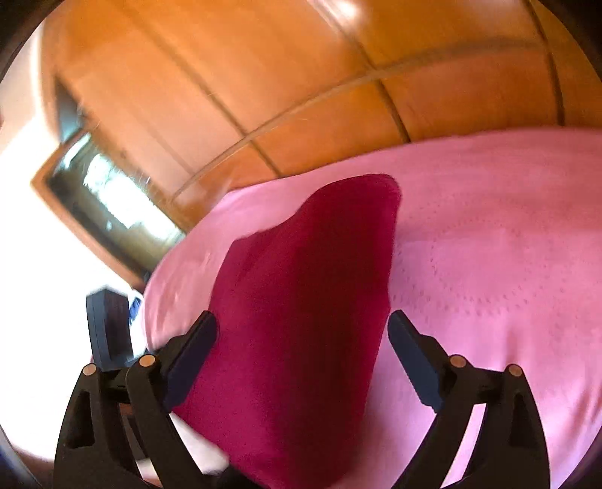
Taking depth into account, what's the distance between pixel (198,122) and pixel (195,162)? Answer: Approx. 20.2 cm
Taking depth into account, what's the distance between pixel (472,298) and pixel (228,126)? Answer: Approx. 67.4 cm
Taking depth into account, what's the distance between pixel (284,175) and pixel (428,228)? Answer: Approx. 51.5 cm
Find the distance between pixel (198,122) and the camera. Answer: Approx. 58.5 cm
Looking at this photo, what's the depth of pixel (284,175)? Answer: Approx. 64.9 cm
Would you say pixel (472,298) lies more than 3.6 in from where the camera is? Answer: Yes
